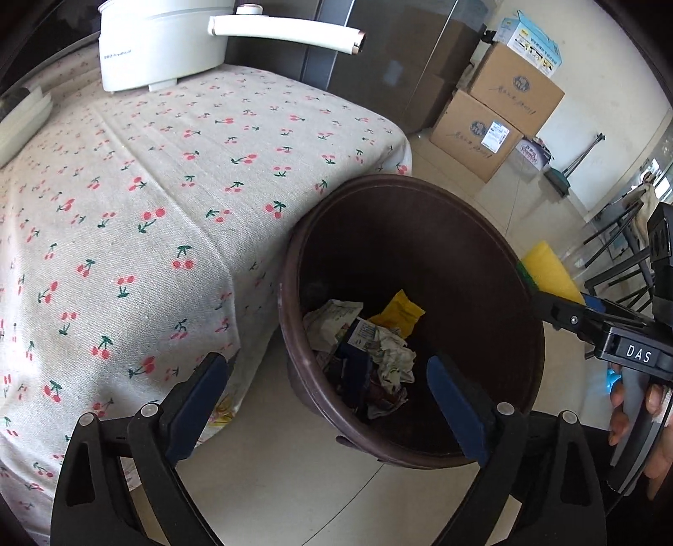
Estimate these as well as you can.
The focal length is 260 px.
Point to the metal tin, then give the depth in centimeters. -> No metal tin in view.
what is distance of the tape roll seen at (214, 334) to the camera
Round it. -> No tape roll visible.
Can the camera see the cherry-print cloth right now? True or false? -> True.
